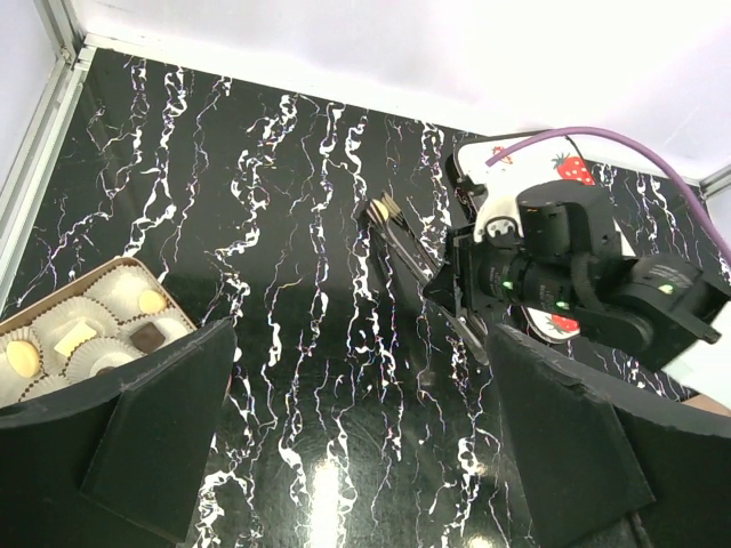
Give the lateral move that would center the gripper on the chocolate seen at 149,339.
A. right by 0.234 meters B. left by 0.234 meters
B.
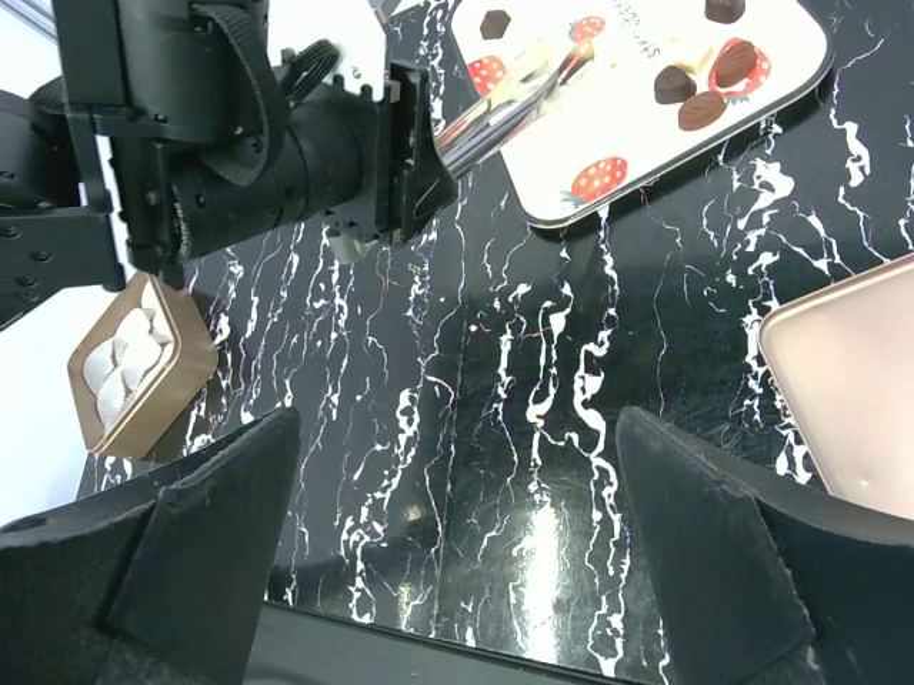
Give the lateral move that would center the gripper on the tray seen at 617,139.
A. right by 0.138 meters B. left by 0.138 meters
A.
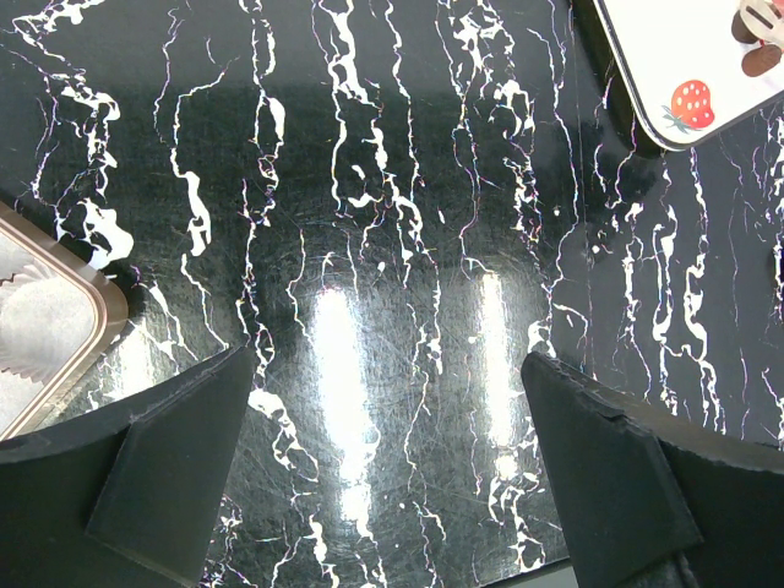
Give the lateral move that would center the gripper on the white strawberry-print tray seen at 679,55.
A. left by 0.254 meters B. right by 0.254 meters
B.
